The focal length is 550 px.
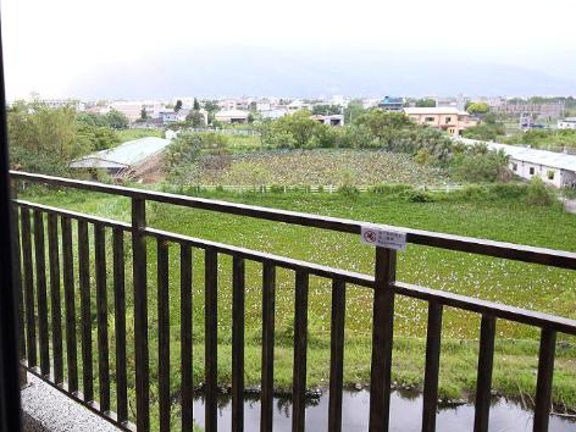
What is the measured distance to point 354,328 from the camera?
491cm

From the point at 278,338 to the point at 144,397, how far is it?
4.65 m

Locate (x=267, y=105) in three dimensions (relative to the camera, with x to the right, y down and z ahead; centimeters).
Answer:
(-27, -130, 648)

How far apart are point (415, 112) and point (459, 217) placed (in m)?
1.18

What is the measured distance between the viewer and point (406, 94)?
20.6ft

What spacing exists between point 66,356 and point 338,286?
134 cm

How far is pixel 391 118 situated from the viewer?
243 inches

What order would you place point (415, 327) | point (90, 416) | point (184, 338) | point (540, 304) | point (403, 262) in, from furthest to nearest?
point (540, 304) > point (403, 262) > point (415, 327) > point (90, 416) > point (184, 338)

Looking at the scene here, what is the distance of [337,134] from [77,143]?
3.05 metres

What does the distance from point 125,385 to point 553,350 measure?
125 centimetres

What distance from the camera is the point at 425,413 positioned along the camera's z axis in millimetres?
1267

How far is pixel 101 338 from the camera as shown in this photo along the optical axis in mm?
1847

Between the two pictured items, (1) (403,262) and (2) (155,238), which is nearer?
(2) (155,238)

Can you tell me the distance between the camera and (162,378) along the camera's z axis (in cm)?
168

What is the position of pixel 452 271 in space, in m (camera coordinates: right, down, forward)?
(1.44, 0.50, 5.50)

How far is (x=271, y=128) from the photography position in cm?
640

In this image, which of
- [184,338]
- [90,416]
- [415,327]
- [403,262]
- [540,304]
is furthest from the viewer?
[540,304]

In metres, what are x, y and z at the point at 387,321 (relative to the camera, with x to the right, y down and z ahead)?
(0.20, 0.22, 1.24)

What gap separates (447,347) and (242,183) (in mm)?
3670

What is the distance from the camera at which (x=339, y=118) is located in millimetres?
6338

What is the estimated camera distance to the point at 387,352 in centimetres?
128

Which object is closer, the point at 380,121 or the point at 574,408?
the point at 574,408

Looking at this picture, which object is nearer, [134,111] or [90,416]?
[90,416]
